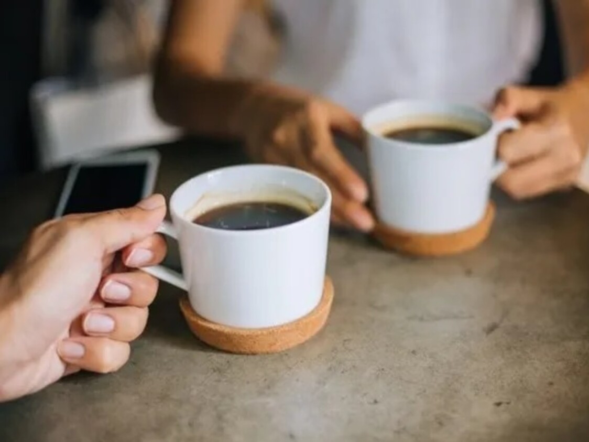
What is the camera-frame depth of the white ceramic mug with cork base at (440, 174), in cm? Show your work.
Edge pixels: (362, 126), (519, 126)
True size across the view ~ 12.8 cm
Size in the image = 519 - 362 = 157 px
Focal length ~ 1000 px
Distance = focal length * true size / size in the image = 1000 * 12.8 / 157 = 81.5 cm
